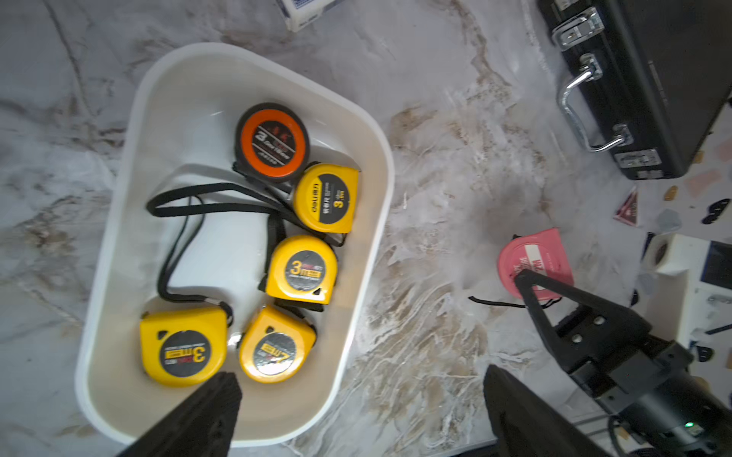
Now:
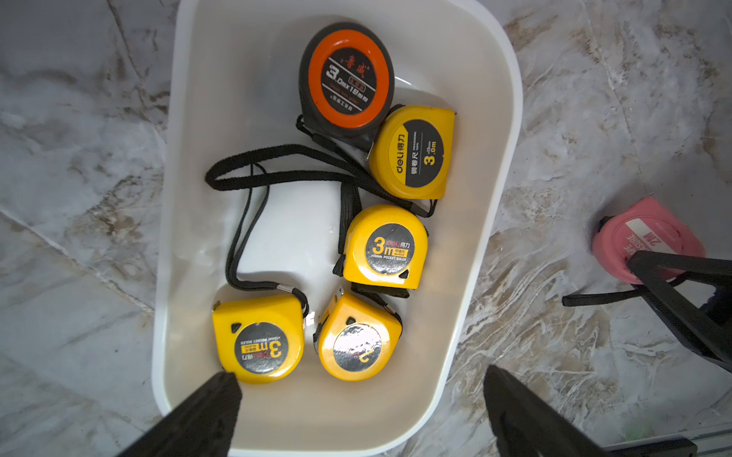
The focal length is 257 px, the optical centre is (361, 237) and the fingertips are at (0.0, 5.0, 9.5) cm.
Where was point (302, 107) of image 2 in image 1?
[236, 157]
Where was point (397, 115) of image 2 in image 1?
[313, 170]
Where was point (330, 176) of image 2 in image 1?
[260, 209]
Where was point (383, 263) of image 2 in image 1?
[300, 281]
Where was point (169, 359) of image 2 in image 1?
[94, 364]
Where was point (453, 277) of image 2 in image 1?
[351, 295]
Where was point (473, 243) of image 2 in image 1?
[363, 268]
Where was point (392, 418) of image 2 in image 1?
[300, 413]
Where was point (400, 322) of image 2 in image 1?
[315, 332]
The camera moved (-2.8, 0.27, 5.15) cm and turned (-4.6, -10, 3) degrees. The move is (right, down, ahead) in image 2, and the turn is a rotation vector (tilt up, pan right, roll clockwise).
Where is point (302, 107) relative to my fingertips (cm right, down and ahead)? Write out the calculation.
In image 1: (236, 157)
Lens distortion: small
Without the rotation = (236, 157) rotated by (4.6, 10, -3) degrees = (281, 145)
Shift in y = 145 - 107 = 38 px
Pixels from centre = 145 - 237 = -92 px
Depth = (focal length * move down - pixels from centre * move ahead) / shift = (257 * 0.27 - (-92) * 5.15) / 38 = (69.39 - (-473.8)) / 38 = 543.19 / 38 = 14.3 cm
Right of the camera ≈ -3.3 cm
Down from the camera ≈ -6.8 cm
From the fingertips = (right, down, depth) - fingertips = (-3.3, -6.8, 14.3) - (0.0, 5.0, 9.5) = (-3.3, -11.8, 4.8) cm
Between the fingers? no
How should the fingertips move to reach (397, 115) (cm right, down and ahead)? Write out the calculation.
In image 1: (313, 170)
Lens distortion: small
Without the rotation = (313, 170) rotated by (4.6, 10, -3) degrees = (354, 150)
Shift in x = 354 - 397 = -43 px
Pixels from centre = 354 - 361 = -7 px
Depth = (focal length * move right - pixels from centre * move ahead) / shift = (257 * (-2.8) - (-7) * 5.15) / (-43) = (-719.6 - (-36.05)) / (-43) = -683.55 / (-43) = 15.9 cm
Right of the camera ≈ 2.2 cm
Down from the camera ≈ -7.1 cm
From the fingertips = (right, down, depth) - fingertips = (2.2, -7.1, 15.9) - (0.0, 5.0, 9.5) = (2.2, -12.1, 6.4) cm
Between the fingers? no
